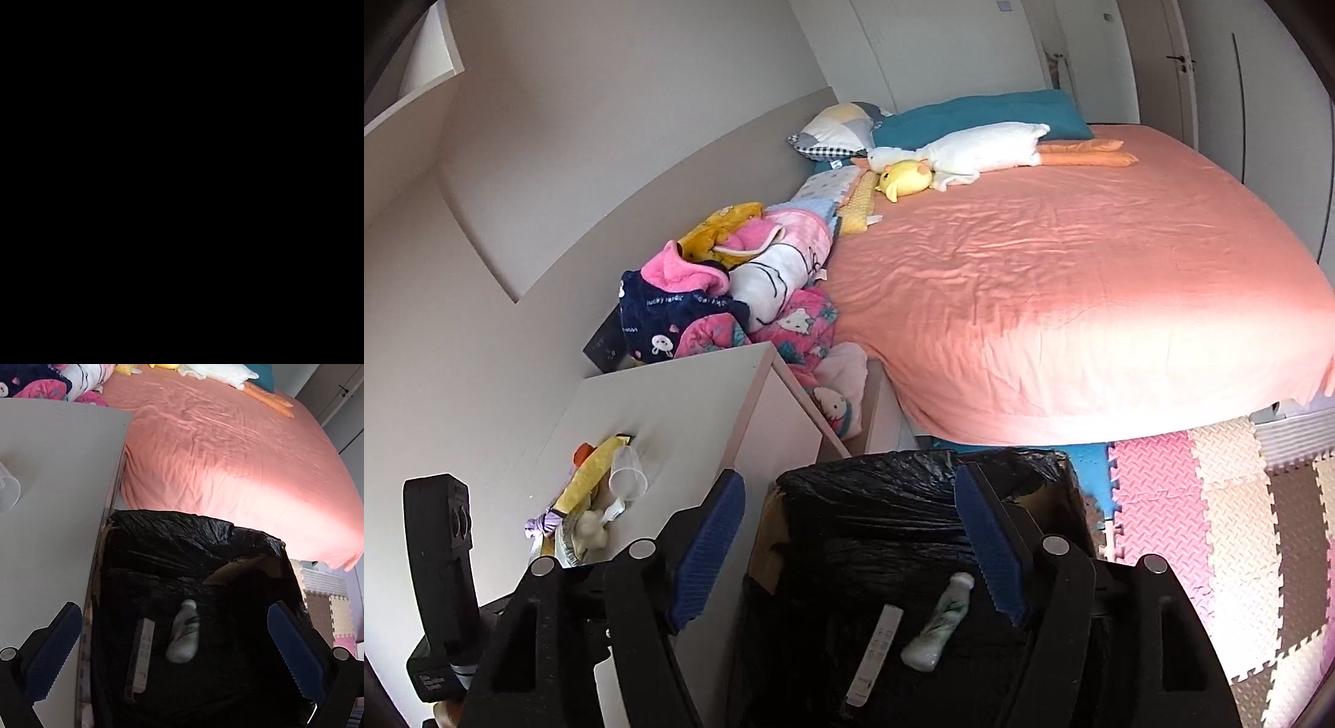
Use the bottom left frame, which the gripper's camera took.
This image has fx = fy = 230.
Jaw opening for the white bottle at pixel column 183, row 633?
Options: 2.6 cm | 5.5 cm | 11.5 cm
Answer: 5.5 cm
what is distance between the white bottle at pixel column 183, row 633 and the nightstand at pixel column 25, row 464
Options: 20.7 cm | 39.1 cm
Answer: 39.1 cm
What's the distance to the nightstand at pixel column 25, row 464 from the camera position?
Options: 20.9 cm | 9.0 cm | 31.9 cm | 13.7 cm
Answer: 20.9 cm
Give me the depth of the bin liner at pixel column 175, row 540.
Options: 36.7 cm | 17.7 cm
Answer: 36.7 cm
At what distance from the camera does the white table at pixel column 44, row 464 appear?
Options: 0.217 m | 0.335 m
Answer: 0.217 m
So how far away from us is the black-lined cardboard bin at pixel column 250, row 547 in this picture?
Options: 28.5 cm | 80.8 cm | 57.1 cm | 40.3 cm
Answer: 40.3 cm
